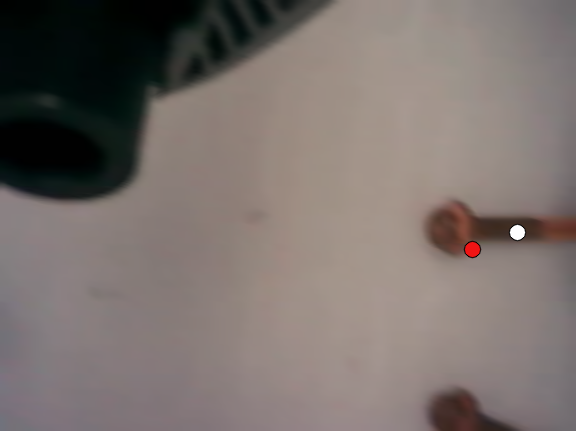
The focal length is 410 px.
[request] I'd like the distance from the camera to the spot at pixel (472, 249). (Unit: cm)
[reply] 27 cm
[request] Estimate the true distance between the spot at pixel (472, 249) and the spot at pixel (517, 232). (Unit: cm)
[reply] 3 cm
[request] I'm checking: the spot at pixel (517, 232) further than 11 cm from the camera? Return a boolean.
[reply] true
